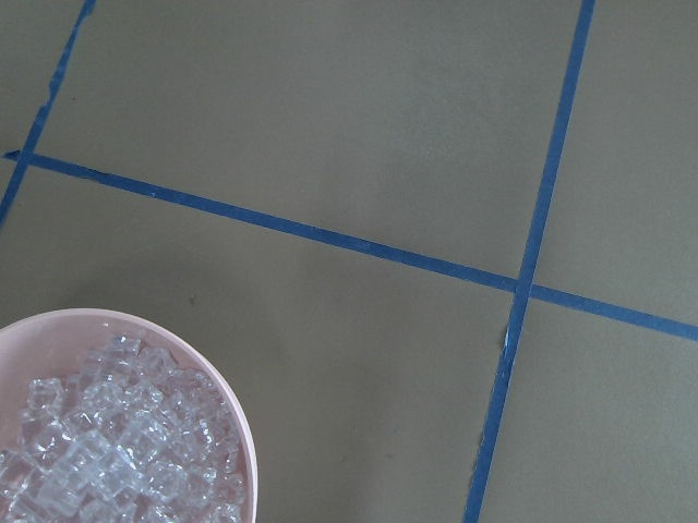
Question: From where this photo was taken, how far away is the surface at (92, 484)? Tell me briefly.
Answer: I'd say 31.0 centimeters.

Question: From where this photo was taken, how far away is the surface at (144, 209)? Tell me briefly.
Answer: I'd say 39.2 centimeters.

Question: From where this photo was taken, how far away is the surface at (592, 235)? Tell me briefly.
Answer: I'd say 37.2 centimeters.

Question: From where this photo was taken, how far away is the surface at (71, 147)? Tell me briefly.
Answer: I'd say 40.4 centimeters.

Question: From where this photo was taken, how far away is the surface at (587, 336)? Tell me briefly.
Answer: I'd say 35.9 centimeters.

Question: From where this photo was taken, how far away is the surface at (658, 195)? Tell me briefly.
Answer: I'd say 37.5 centimeters.

